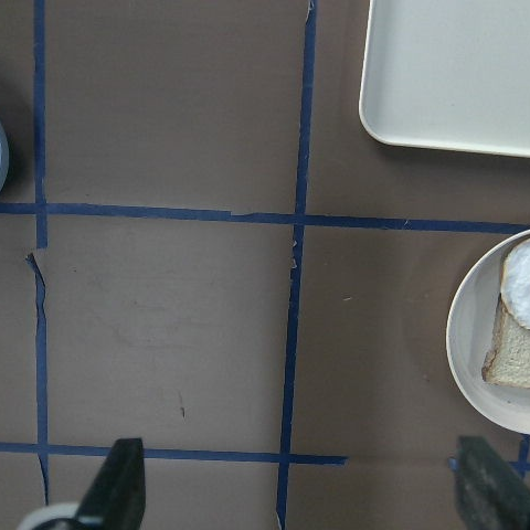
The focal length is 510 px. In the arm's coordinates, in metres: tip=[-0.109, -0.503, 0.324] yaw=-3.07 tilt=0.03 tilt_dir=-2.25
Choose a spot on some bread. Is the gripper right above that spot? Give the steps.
Bread: pixel (526, 358)
Where the gripper would land: (264, 295)
Error right in the picture ≈ 0.246 m
Error up in the picture ≈ -0.063 m
Picture right, in the arm's axes = (cos(yaw), sin(yaw)) = (cos(-3.07), sin(-3.07)) = (-0.997, -0.072)
Picture up, in the arm's axes = (-sin(yaw), cos(yaw)) = (0.072, -0.997)
Move = error right * picture right + error up * picture up = 0.246 * (-0.997, -0.072) + (-0.063) * (0.072, -0.997) = (-0.250, 0.045) m
New position = tip + move = (-0.109, -0.503) + (-0.250, 0.045) = (-0.359, -0.458) m
Distance to move = sqrt((-0.250)^2 + 0.045^2) = 0.254 m
Lined up (within 0.02 m)? 0.254 >= 0.02, so no
